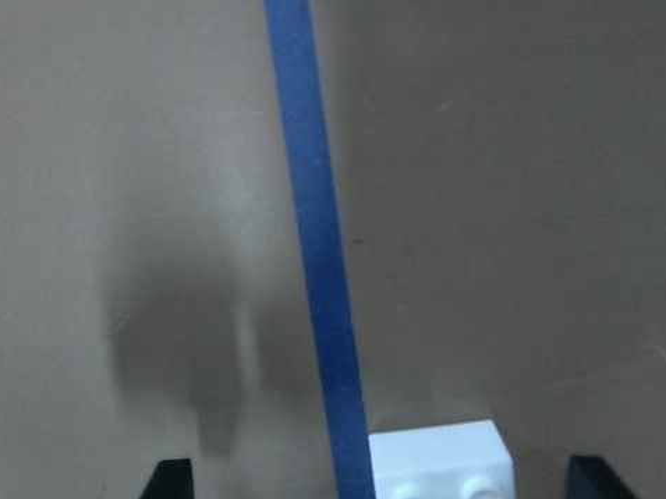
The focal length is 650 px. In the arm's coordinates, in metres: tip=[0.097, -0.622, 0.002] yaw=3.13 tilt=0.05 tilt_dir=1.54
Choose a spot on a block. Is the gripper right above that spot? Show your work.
Block: pixel (443, 478)
Going straight down, the gripper lands at: (383, 468)
Offset right in the image: about 0.014 m
Offset up in the image: about 0.002 m
Image right, in the arm's axes = (cos(yaw), sin(yaw)) = (cos(3.13), sin(3.13)) = (-1.000, 0.012)
Image up, in the arm's axes = (-sin(yaw), cos(yaw)) = (-0.012, -1.000)
Move = offset right * image right + offset up * image up = 0.014 * (-1.000, 0.012) + 0.002 * (-0.012, -1.000) = (-0.014, -0.002) m
Target = tip + move = (0.097, -0.622) + (-0.014, -0.002) = (0.083, -0.624) m
Length of the move = sqrt((-0.014)^2 + (-0.002)^2) = 0.014 m
Lined up (within 0.02 m)? 0.014 < 0.02, so yes
